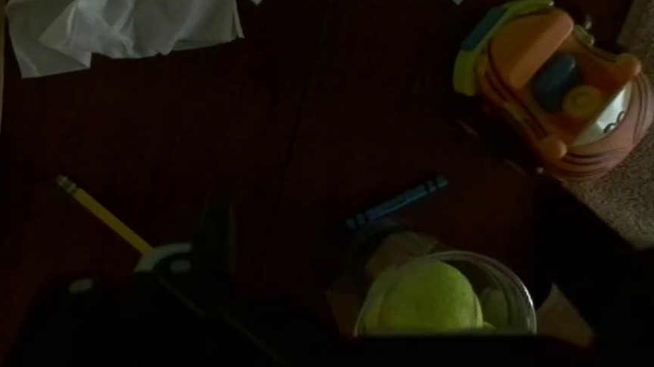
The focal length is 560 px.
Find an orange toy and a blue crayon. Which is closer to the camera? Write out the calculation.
Orange toy: pixel (567, 90), depth ≈ 31.7 cm
Blue crayon: pixel (408, 197), depth ≈ 37.6 cm
Depths: 31.7 < 37.6
Answer: orange toy
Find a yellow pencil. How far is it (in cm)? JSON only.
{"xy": [70, 188], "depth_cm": 35.4}
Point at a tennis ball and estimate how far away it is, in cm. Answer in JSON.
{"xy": [428, 305], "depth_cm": 30.2}
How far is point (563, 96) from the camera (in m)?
0.32
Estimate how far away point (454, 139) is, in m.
0.38
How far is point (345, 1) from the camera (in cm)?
35.3
